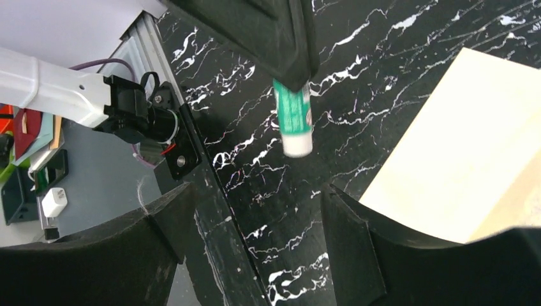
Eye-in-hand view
the green-and-white glue stick distance from lens ... 148 millimeters.
the small white cap seen at (55, 200) - width ... 56 millimeters.
sensor-to-small white cap seen at (55, 200) distance ... 675 millimeters.
